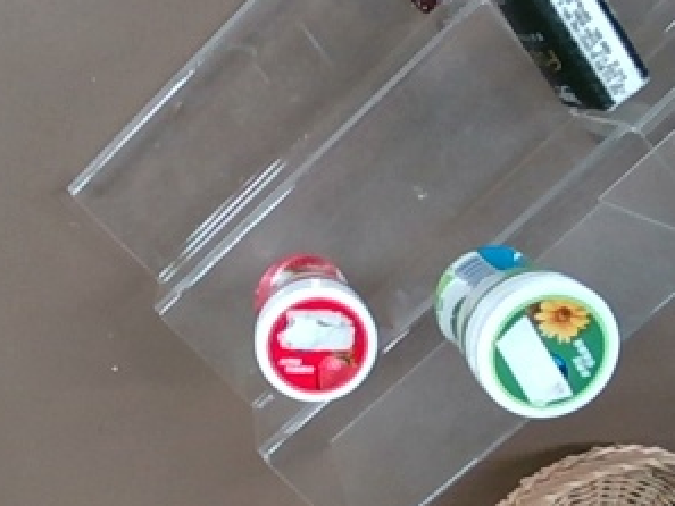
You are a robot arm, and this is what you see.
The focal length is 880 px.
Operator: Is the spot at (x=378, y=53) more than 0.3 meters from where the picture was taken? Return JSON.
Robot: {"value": true}
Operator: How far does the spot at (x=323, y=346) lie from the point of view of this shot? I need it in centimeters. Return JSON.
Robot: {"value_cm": 39}
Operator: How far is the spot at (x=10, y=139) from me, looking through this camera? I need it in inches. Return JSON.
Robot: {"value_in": 20}
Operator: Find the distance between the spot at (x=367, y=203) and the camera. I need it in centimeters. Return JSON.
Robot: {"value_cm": 55}
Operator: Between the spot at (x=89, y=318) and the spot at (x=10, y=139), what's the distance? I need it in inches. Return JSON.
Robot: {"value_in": 5}
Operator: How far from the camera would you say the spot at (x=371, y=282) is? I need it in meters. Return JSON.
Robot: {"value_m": 0.55}
